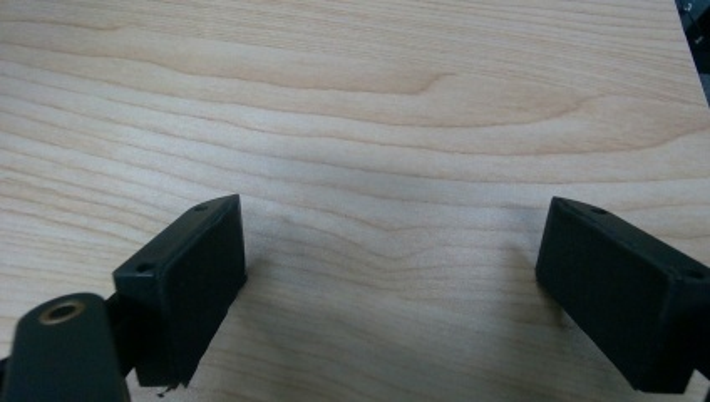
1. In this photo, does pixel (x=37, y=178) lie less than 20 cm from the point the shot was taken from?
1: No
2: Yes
2
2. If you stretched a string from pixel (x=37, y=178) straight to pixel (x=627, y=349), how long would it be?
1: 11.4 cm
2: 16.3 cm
2
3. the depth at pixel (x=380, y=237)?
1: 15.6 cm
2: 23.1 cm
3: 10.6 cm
3
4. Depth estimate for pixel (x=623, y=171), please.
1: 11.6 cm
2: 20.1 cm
1
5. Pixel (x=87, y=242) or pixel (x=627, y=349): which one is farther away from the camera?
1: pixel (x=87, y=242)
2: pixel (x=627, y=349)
1
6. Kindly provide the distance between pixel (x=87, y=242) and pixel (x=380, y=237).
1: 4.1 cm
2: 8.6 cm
2
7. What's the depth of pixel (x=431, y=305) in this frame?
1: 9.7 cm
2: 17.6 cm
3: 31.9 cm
1
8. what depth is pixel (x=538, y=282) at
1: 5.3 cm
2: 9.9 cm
2
